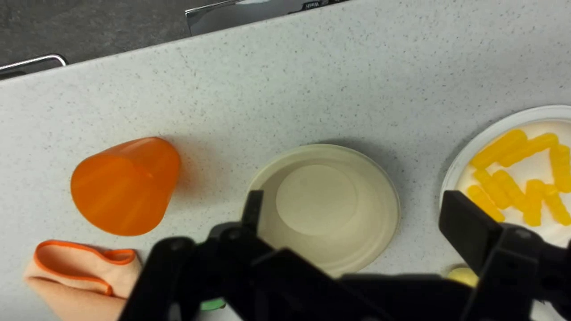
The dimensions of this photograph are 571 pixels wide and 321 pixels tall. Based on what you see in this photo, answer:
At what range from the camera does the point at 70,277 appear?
1.244 ft

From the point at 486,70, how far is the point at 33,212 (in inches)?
19.54

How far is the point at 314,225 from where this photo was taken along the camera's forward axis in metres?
0.37

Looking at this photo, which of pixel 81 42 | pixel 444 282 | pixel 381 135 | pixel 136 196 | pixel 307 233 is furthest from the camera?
pixel 81 42

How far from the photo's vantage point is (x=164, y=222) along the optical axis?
37.3 cm

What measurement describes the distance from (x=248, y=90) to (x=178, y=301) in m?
0.25

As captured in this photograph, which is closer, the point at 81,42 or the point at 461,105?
the point at 461,105

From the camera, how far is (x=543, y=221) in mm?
351

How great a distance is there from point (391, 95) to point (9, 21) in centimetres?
142.8

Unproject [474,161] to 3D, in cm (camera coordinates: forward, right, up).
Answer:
(32.4, 18.5, 0.1)

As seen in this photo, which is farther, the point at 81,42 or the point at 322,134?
the point at 81,42

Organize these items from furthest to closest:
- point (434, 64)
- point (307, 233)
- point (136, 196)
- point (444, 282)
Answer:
point (307, 233) > point (434, 64) > point (136, 196) > point (444, 282)

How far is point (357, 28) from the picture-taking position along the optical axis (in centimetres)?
29.0

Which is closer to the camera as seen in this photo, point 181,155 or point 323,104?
point 323,104

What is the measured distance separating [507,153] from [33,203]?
50.4cm

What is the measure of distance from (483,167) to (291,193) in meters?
0.20

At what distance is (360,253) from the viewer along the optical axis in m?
0.36

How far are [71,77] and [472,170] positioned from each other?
1.326 feet

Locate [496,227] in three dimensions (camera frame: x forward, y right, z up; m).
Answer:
(0.125, 0.080, -0.025)

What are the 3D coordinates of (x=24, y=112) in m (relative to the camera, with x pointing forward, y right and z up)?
(0.327, -0.262, 0.049)

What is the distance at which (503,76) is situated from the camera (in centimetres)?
30.2

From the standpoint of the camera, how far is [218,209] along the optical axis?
1.196 feet

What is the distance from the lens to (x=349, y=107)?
0.32 meters
